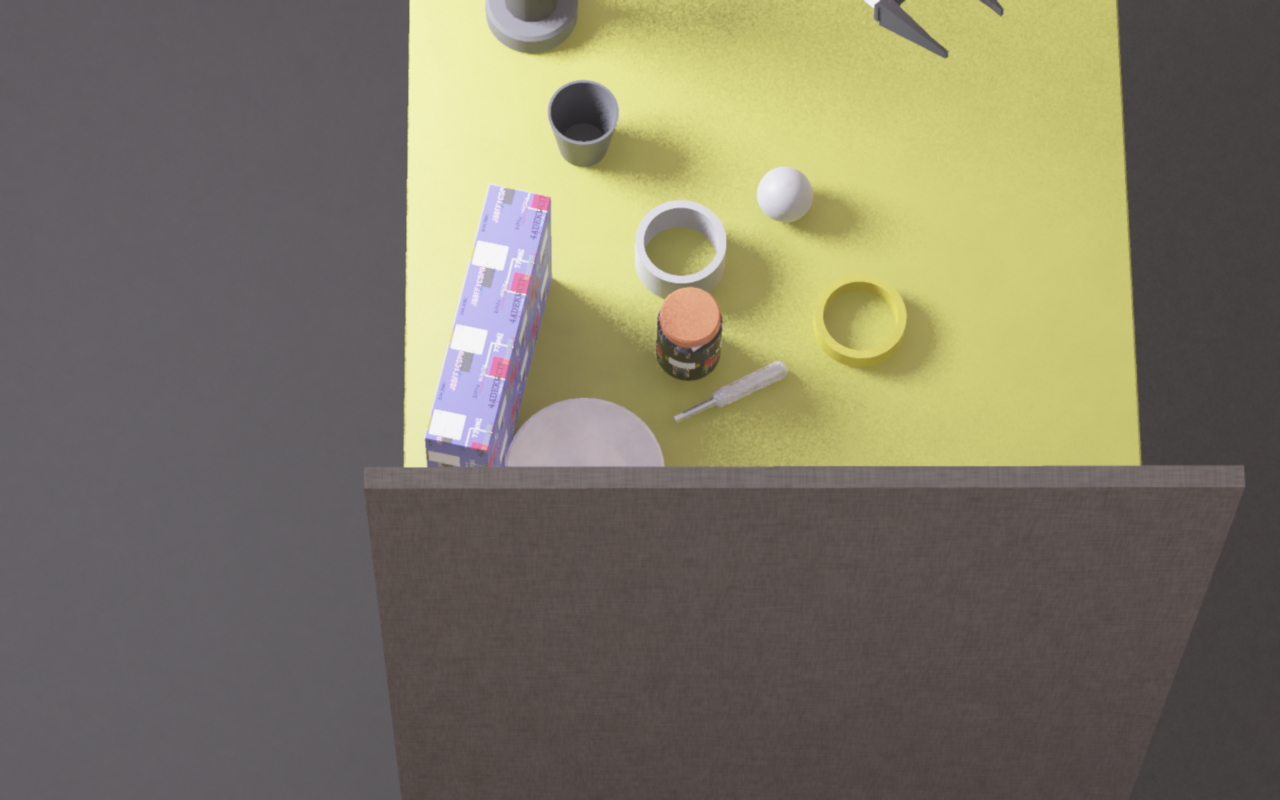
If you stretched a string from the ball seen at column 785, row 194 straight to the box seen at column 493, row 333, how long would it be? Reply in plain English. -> The distance is about 0.39 meters.
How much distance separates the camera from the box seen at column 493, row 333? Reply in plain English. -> Roughly 4.42 meters.
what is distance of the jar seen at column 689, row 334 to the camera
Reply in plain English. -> Maybe 4.53 meters.
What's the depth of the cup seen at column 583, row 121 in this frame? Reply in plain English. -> The cup seen at column 583, row 121 sits about 4.71 meters away.
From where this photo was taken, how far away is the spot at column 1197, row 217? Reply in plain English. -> I'd estimate 5.72 meters.
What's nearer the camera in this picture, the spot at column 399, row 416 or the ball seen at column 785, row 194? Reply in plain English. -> That's the ball seen at column 785, row 194.
